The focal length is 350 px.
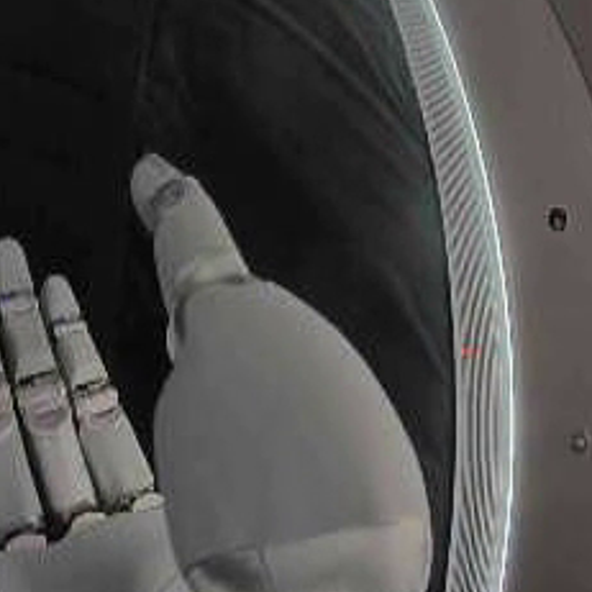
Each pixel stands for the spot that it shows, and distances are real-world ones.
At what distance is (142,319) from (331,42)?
3.457 ft

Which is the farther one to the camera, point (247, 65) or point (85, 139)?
point (247, 65)

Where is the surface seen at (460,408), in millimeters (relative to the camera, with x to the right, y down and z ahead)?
(648, 328, 1293)

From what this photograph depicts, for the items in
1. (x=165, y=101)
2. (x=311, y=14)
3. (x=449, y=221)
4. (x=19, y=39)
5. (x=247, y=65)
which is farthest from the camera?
(x=449, y=221)

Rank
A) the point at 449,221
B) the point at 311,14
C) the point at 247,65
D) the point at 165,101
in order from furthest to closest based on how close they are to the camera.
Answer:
the point at 449,221 → the point at 311,14 → the point at 247,65 → the point at 165,101

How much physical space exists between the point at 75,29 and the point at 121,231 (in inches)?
13.67

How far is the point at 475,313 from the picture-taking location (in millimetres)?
1385

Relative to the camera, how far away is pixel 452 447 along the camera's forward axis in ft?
4.136

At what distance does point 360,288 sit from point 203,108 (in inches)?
20.74

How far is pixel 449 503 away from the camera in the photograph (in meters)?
1.217

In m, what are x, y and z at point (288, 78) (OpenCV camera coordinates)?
(0.005, -0.472, 0.895)

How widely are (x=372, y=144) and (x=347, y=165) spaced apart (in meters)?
0.214

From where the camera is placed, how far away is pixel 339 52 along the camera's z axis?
3.790 ft

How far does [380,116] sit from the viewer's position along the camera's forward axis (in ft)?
4.124

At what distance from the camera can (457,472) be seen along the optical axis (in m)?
1.238

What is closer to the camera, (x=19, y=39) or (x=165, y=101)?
(x=19, y=39)

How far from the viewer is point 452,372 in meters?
1.331

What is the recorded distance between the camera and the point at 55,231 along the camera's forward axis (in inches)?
16.27

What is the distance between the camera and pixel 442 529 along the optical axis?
45.52 inches

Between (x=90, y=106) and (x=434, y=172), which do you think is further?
(x=434, y=172)

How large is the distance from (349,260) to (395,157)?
540 millimetres

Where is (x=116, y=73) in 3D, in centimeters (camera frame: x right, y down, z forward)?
(-30.6, -34.1, 52.8)

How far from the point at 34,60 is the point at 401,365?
1076 millimetres
